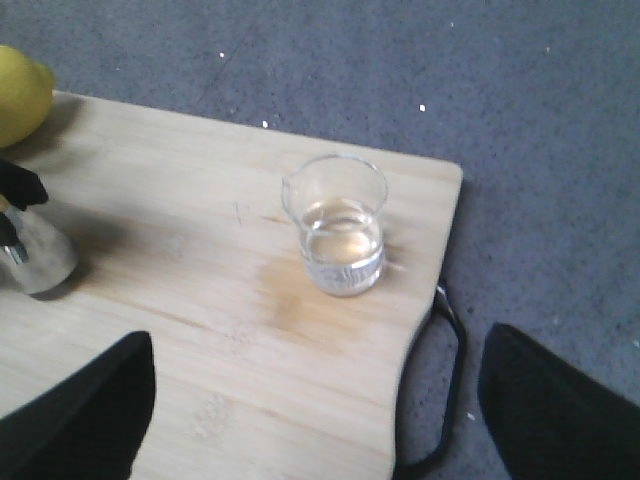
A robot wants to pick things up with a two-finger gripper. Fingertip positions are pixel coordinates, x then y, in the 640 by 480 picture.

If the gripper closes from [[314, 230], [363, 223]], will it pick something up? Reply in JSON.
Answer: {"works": false, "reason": "too_narrow"}

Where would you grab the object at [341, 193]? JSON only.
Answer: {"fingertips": [[269, 235], [408, 218]]}

